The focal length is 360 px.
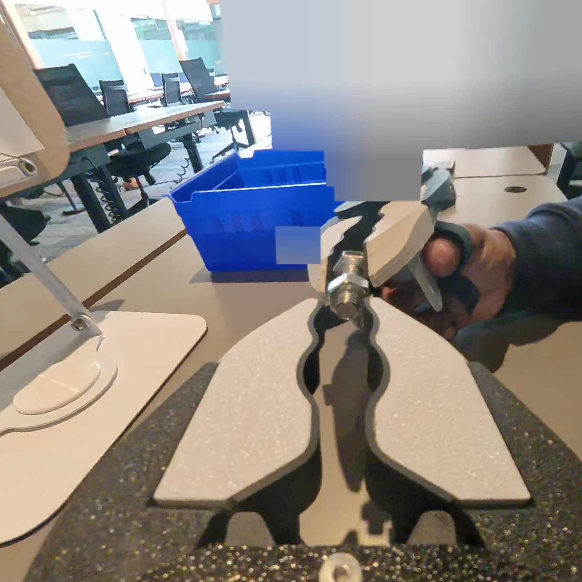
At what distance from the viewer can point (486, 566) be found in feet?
0.14

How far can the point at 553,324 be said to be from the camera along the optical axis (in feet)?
0.93

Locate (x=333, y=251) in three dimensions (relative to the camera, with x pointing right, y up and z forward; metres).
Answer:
(0.024, 0.019, 0.185)

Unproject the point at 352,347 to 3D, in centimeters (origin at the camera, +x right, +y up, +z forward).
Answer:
(5.6, -5.1, 30.9)

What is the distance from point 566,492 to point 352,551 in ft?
0.13

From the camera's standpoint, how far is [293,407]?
3.09 inches

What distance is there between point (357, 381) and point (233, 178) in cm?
41.3

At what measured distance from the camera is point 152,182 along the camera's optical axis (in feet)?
10.14

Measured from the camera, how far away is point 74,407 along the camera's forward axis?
0.984ft

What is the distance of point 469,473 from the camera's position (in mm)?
58

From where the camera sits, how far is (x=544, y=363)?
9.69 inches

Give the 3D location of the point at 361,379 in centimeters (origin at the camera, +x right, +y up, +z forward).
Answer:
(5.7, -7.1, 27.3)

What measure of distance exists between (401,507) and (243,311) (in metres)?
0.34

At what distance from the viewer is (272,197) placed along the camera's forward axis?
0.40 meters

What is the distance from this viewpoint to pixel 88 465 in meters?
0.25
